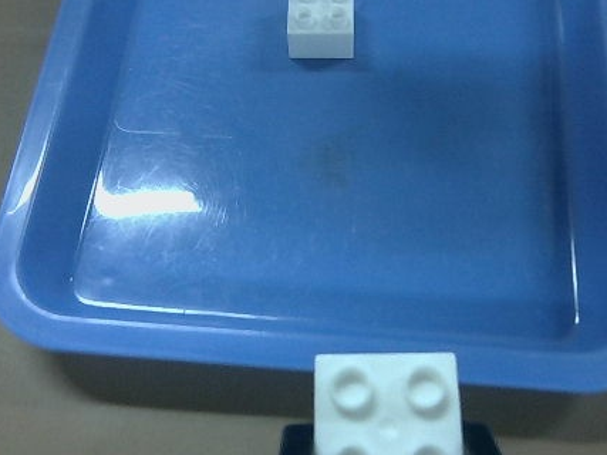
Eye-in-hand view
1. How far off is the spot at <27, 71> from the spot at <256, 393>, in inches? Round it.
Around 8 inches.
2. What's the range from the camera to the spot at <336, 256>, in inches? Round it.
It's 11 inches away.
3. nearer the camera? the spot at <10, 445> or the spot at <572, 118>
The spot at <10, 445> is closer to the camera.
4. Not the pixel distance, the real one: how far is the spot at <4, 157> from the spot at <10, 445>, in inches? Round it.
Estimated: 5 inches.
